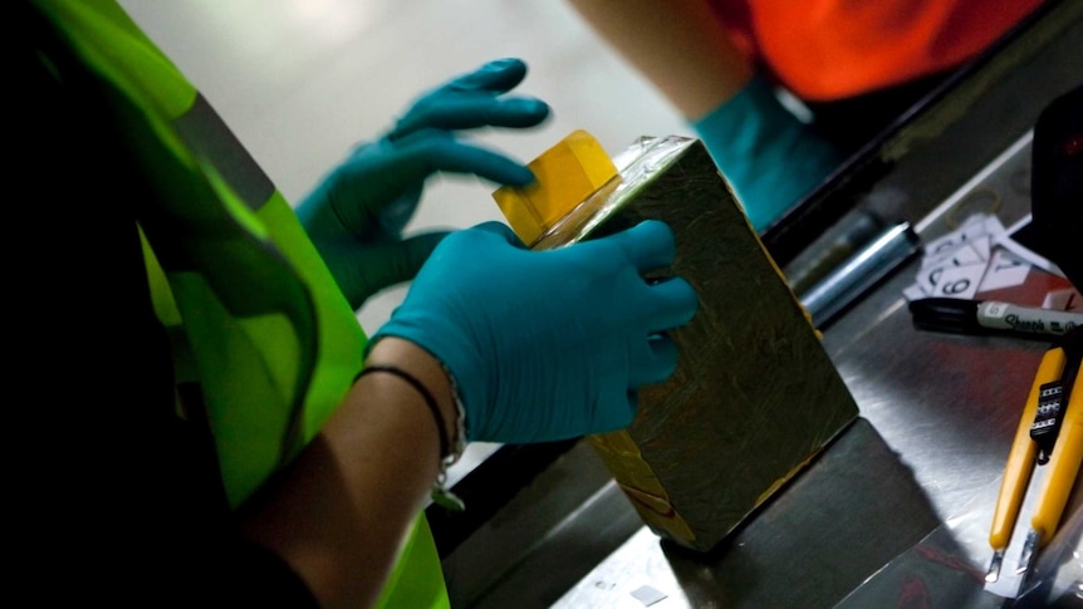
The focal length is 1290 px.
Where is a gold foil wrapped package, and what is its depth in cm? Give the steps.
Pixel: (724, 350)
Edges: (626, 151), (761, 501)
Span in the image = √((761 − 626)² + (501 − 151)²) = 375 px
True span ≈ 20.5 cm
Distance from the camera = focal length × true span / span in the image = 1290 × 20.5 / 375 = 70.5 cm
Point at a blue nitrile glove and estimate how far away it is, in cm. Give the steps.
Pixel: (547, 328)
Edges: (376, 335), (690, 318)
Span in the image = √((690 − 376)² + (335 − 318)²) = 314 px
True span ≈ 15.3 cm
Distance from the camera = focal length × true span / span in the image = 1290 × 15.3 / 314 = 62.9 cm
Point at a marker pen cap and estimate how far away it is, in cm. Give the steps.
Pixel: (946, 315)
Edges: (910, 309), (986, 330)
Span in the image = √((986 − 910)² + (330 − 309)²) = 79 px
True span ≈ 5.0 cm
Distance from the camera = focal length × true span / span in the image = 1290 × 5.0 / 79 = 81.6 cm
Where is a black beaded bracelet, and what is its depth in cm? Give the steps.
Pixel: (427, 402)
Edges: (385, 364), (454, 456)
Span in the image = √((454 − 385)² + (456 − 364)²) = 115 px
True span ≈ 5.1 cm
Distance from the camera = focal length × true span / span in the image = 1290 × 5.1 / 115 = 57.2 cm
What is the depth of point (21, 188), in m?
0.522
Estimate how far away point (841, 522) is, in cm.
72.9
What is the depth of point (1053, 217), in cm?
69.5
